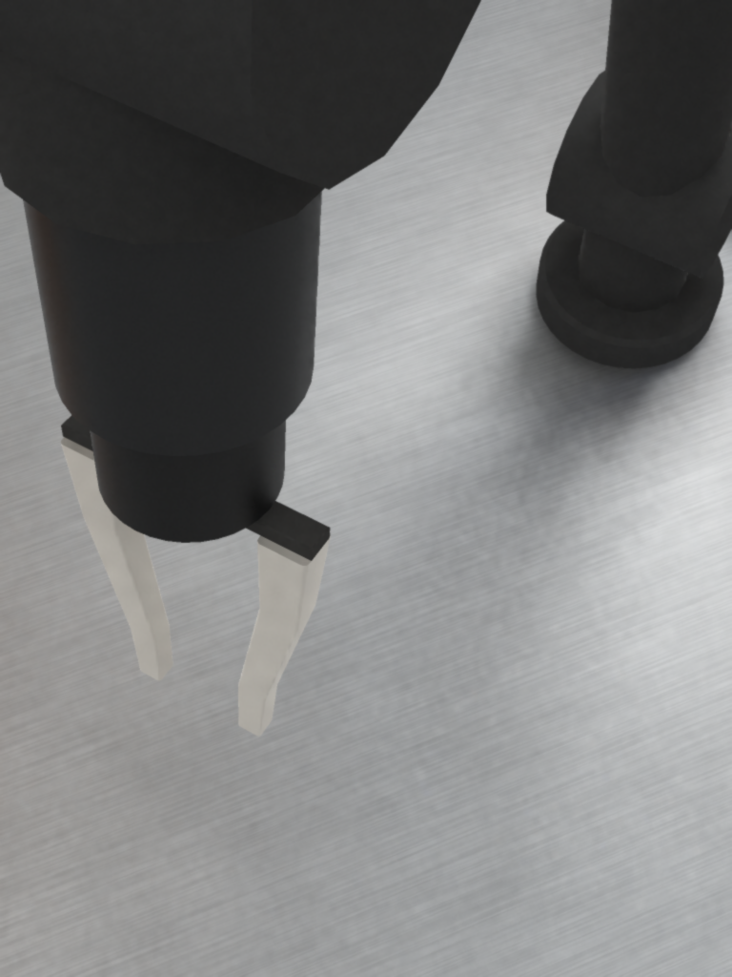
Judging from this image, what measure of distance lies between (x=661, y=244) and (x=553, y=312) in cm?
12.4

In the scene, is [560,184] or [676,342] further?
[676,342]

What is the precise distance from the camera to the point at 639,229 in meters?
0.795

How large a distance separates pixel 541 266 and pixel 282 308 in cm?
65.7

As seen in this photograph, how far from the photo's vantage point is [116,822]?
0.763 m

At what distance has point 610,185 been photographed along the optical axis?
0.786 m

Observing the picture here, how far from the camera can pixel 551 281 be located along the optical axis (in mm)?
907

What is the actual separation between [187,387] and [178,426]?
0.013 m

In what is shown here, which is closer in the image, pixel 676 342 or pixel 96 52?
pixel 96 52

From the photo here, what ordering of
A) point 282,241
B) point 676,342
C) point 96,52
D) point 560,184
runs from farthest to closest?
point 676,342, point 560,184, point 282,241, point 96,52

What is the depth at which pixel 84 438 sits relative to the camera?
37.5 cm

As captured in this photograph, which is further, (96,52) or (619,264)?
(619,264)

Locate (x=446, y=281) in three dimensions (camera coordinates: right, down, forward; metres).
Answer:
(0.063, -0.161, 0.953)

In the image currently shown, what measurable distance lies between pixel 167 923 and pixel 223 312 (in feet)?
1.817

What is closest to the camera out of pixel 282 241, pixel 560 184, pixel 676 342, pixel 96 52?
pixel 96 52

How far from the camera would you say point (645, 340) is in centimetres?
88.0

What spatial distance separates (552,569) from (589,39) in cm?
51.2

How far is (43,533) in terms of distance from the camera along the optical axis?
2.820 ft

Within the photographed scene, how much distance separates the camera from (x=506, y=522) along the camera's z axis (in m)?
0.853

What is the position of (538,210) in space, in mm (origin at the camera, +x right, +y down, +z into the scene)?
(139, -224, 984)

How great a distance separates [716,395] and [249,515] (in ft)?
2.049

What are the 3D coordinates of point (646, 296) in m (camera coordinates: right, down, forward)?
(0.201, -0.138, 0.876)

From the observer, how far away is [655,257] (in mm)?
815
